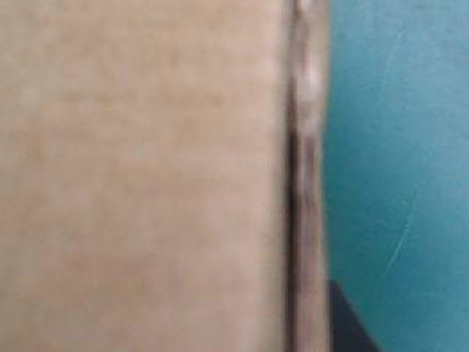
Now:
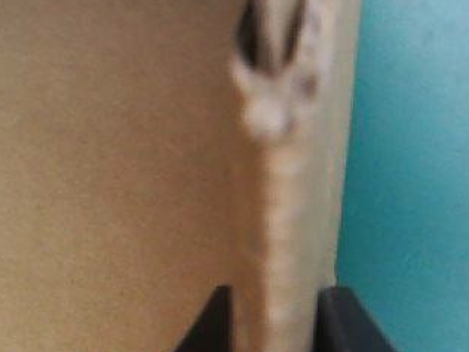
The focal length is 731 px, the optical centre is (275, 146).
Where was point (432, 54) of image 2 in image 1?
out of view
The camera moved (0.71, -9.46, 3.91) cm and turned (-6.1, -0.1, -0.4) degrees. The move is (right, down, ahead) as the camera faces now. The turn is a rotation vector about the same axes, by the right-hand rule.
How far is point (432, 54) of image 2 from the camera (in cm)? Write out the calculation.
Same point in image 1: out of view, so can't triangulate
Depth ≈ 19.5 cm
